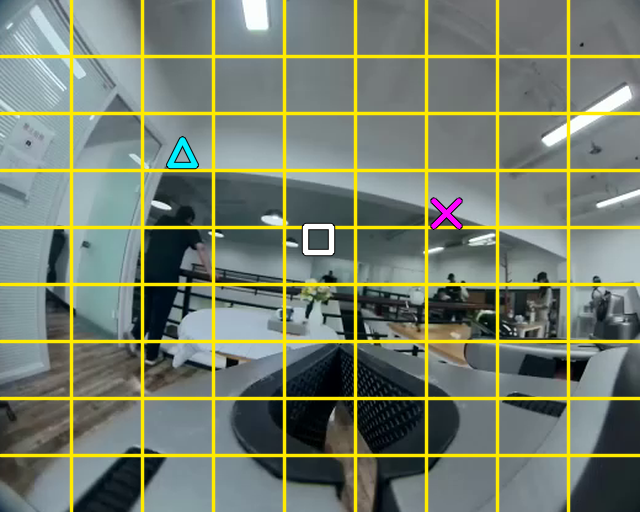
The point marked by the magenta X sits 2.02 m from the camera.
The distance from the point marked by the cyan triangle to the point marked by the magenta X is 3.40 m.
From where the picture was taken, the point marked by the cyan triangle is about 1.87 m away.
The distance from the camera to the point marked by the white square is 6.12 m.
